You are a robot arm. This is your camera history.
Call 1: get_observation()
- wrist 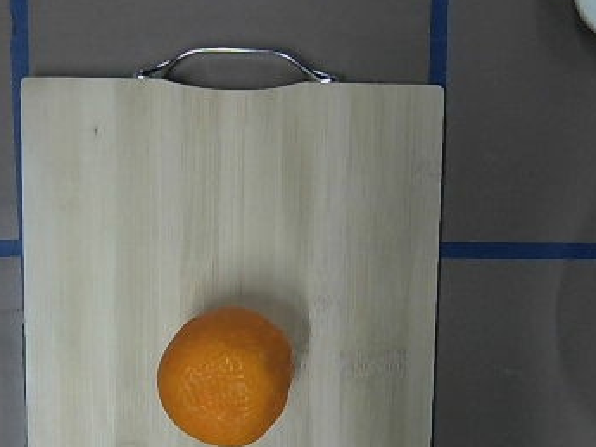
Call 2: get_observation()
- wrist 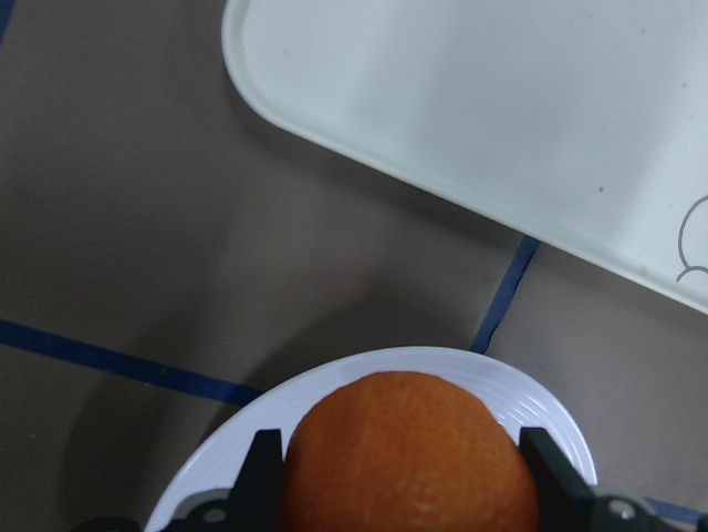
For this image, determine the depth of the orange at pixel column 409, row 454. approximately 4.9 in
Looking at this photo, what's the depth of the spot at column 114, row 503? approximately 8.9 in
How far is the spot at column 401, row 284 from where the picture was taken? approximately 9.3 in
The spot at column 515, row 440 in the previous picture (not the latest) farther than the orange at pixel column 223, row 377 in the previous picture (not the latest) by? approximately 2.9 in
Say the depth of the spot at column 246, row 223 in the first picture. approximately 18.3 in
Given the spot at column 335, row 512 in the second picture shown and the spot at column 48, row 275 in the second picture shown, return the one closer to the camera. the spot at column 335, row 512 in the second picture shown
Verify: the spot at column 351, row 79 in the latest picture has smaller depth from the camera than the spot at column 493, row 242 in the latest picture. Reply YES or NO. YES
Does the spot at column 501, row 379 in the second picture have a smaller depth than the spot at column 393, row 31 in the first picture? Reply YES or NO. YES
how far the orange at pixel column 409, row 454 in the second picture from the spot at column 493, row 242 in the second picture approximately 5.6 in
